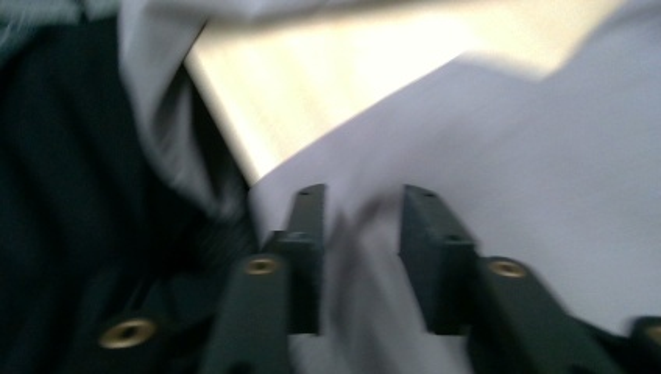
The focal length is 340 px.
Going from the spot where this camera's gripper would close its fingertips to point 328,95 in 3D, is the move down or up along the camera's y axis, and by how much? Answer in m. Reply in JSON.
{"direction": "up", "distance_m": 0.047}

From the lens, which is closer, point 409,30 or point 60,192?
point 409,30

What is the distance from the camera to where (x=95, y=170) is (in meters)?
0.228

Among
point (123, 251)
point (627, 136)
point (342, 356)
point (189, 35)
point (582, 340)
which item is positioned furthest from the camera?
point (123, 251)

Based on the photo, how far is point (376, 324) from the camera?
0.095 metres

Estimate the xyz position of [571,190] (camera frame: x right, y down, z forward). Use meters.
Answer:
(0.096, 0.002, 0.133)

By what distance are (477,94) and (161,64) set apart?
0.527 feet

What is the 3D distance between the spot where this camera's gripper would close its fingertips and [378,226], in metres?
0.010

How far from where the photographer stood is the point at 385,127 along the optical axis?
0.141 m

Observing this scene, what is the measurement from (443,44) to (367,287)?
4.77 inches

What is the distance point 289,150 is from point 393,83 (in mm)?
56

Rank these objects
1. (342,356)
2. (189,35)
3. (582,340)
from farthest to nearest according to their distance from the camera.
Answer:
1. (189,35)
2. (342,356)
3. (582,340)

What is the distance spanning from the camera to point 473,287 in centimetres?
6.6

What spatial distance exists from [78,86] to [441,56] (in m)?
0.242

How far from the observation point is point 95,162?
0.754 ft

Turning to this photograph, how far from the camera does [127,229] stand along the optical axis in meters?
0.218

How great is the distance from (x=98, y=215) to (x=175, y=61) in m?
0.116

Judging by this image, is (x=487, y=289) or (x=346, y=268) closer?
(x=487, y=289)

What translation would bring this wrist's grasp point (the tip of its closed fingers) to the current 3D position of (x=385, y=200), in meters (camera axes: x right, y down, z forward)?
(0.010, -0.002, 0.003)

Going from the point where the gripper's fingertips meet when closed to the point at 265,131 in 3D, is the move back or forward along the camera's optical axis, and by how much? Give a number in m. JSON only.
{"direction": "forward", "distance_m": 0.034}

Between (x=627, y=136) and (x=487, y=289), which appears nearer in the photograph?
(x=487, y=289)

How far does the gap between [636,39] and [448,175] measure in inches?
4.70

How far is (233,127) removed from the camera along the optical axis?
0.148 m

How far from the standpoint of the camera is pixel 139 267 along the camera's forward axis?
0.215m

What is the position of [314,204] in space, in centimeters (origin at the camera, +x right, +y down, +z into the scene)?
(-0.4, 0.5, 8.9)

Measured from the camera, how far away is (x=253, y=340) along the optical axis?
0.048 meters

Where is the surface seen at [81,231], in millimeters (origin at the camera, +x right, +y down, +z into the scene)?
(-160, 29, 217)
